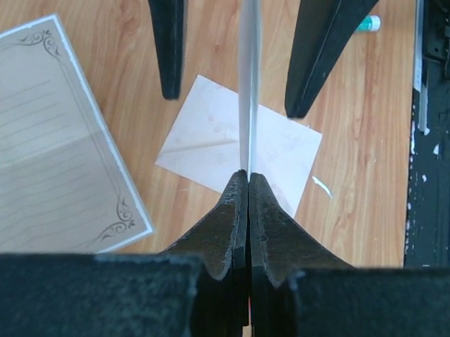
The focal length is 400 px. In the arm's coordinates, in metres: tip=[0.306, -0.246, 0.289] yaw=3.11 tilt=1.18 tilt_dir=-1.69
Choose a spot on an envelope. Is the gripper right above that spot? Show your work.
Envelope: at (200, 149)
Where the gripper would land: (193, 223)
Error right in the picture ≈ 0.004 m
Error up in the picture ≈ 0.078 m
Picture right, in the arm's axes = (cos(yaw), sin(yaw)) = (cos(3.11), sin(3.11)) = (-1.000, 0.032)
Picture up, in the arm's axes = (-sin(yaw), cos(yaw)) = (-0.032, -1.000)
Move = error right × picture right + error up × picture up = 0.004 × (-1.000, 0.032) + 0.078 × (-0.032, -1.000) = (-0.006, -0.078) m
New position = tip + move = (0.306, -0.246) + (-0.006, -0.078) = (0.300, -0.324) m
Length of the move = √((-0.006)² + (-0.078)²) = 0.078 m
Lined up (within 0.02 m)? 0.078 ≥ 0.02, so no
